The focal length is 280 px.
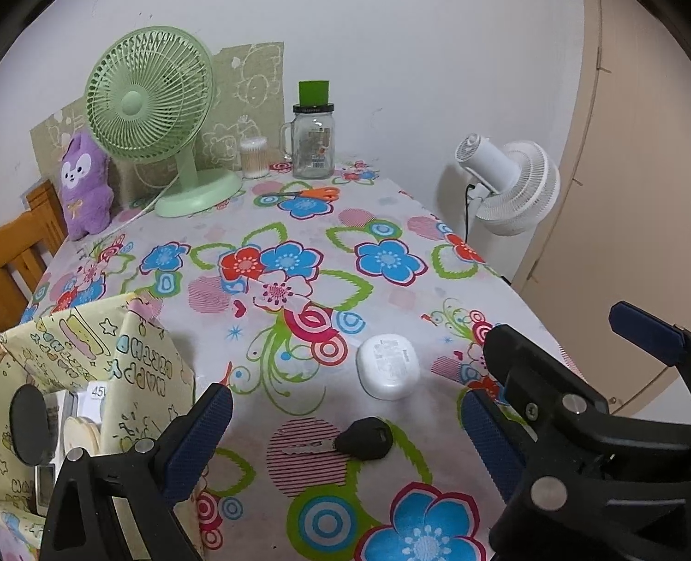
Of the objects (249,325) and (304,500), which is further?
(249,325)

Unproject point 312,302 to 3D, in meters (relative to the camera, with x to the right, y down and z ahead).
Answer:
(-0.031, 0.020, 0.265)

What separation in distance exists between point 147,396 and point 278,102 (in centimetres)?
58.3

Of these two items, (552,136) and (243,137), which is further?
(552,136)

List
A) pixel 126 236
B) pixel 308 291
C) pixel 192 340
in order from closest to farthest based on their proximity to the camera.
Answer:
pixel 192 340 → pixel 308 291 → pixel 126 236

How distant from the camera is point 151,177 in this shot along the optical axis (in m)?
0.479

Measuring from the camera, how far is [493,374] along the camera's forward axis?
88 millimetres

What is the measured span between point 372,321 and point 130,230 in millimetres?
437

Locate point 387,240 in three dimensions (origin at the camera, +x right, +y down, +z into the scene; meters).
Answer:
(0.052, -0.051, 0.352)

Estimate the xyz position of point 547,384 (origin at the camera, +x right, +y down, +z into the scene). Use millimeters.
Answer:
(57, 28, 61)

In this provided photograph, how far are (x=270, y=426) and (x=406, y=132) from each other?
70.4cm

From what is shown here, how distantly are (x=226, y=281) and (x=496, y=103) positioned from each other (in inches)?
34.07

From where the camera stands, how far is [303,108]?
412 millimetres

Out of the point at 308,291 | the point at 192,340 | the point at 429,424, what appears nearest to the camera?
the point at 429,424

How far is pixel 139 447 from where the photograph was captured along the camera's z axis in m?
0.060

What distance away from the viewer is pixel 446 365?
0.217 meters

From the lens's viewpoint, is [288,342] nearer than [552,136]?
Yes

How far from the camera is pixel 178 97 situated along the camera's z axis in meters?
0.261

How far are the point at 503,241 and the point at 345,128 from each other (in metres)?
0.860

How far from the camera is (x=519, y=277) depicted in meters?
1.207

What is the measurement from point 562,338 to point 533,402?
1.332 metres

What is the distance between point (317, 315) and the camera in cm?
25.6

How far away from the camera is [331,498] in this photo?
0.458ft
